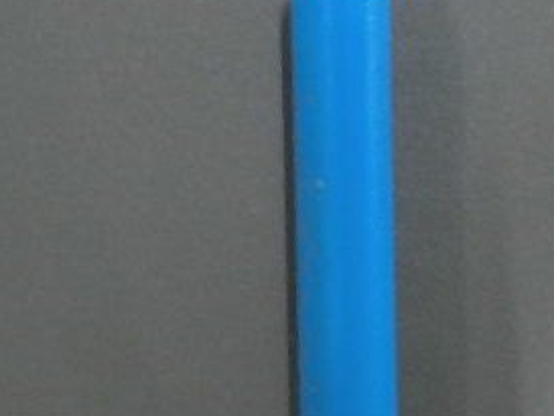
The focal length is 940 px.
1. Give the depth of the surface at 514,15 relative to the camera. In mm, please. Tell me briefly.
The distance between the lens and the surface at 514,15 is 153 mm.
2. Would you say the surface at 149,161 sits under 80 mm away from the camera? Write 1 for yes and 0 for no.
0
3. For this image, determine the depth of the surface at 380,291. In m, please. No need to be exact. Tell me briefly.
From where the picture was taken, the surface at 380,291 is about 0.14 m away.
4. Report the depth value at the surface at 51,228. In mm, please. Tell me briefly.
The camera is separated from the surface at 51,228 by 153 mm.
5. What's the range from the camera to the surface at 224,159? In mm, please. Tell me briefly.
The camera sees the surface at 224,159 at a depth of 153 mm.
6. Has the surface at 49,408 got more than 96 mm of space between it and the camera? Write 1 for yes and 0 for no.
1
